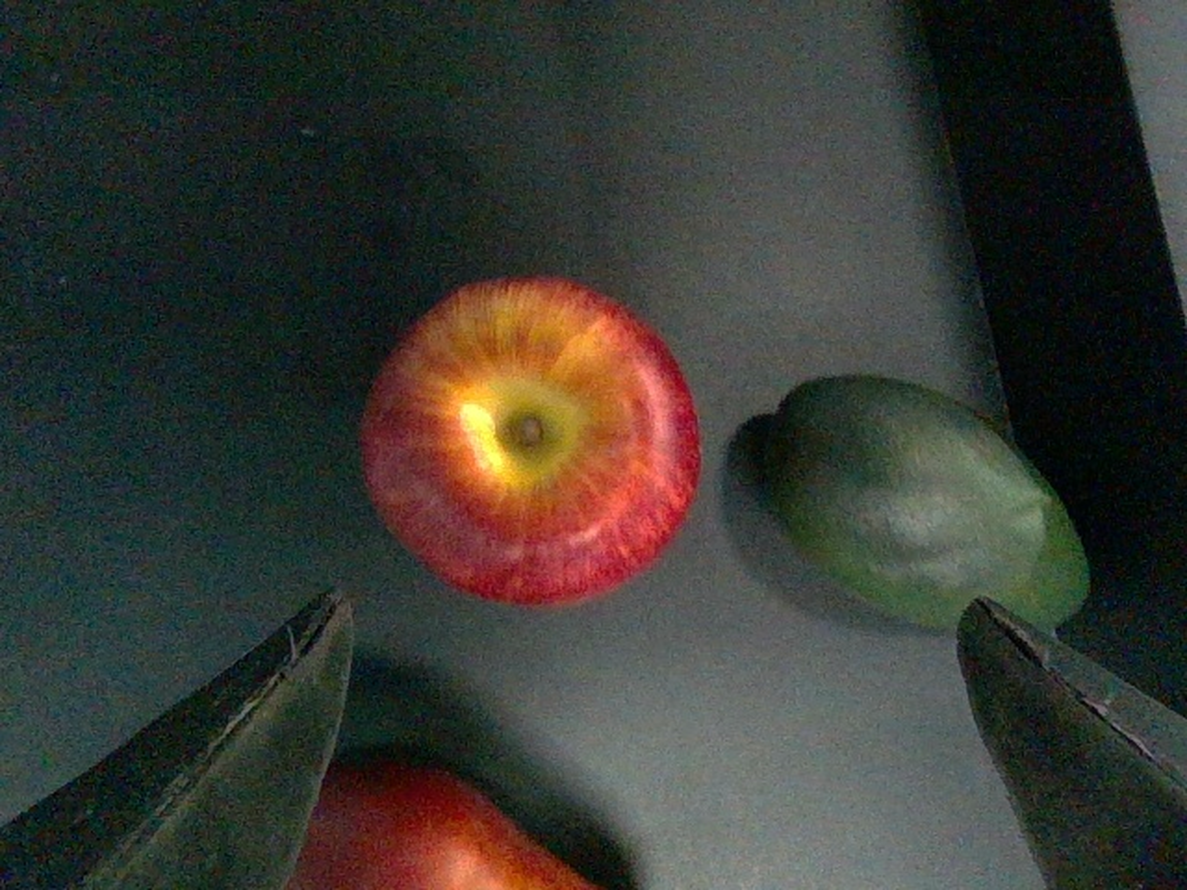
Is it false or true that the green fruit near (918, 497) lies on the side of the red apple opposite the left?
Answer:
true
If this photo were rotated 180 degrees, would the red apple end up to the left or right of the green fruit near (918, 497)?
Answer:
right
